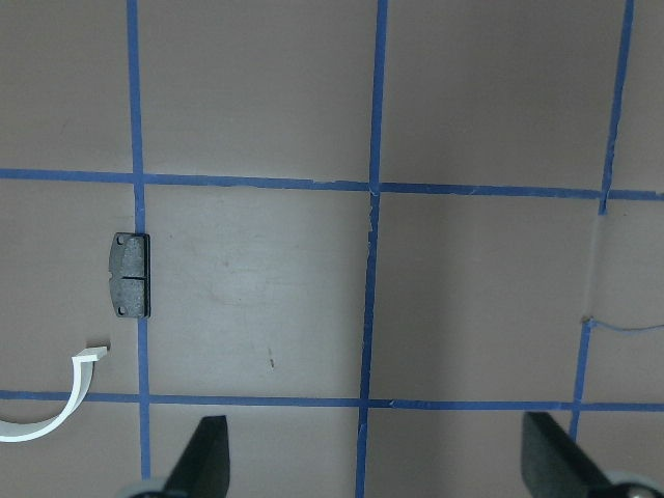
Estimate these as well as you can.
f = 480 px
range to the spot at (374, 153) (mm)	488
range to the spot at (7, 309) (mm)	503
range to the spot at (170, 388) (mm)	523
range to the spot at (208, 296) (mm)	507
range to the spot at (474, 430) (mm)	544
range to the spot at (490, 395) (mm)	537
